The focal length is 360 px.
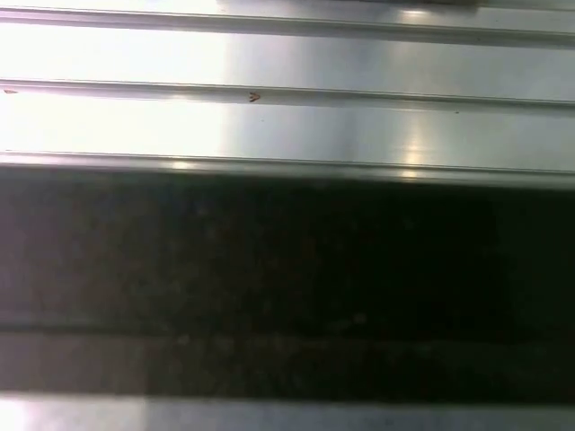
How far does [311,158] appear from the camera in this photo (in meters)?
0.200

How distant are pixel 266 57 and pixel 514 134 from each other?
5.80 inches

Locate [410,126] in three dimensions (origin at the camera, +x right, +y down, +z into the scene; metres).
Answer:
(0.071, -0.053, 0.202)

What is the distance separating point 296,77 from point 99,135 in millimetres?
114

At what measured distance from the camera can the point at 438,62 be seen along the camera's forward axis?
0.199m

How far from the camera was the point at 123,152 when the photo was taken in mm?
196

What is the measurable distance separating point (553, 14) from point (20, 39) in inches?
11.77

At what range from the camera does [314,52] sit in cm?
19.7

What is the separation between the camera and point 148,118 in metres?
0.198

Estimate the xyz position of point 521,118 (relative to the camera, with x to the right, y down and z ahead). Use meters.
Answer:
(0.135, -0.058, 0.202)

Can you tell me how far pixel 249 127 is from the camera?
0.200 meters

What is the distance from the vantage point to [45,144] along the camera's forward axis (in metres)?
0.194

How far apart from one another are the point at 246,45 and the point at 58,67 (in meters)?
0.104

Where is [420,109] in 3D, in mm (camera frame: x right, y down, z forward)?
(77, -62, 201)

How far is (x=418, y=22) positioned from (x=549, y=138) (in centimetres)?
10.0

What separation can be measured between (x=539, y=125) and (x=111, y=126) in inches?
9.53

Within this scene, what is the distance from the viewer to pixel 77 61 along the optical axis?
194mm

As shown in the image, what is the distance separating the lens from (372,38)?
7.81 inches
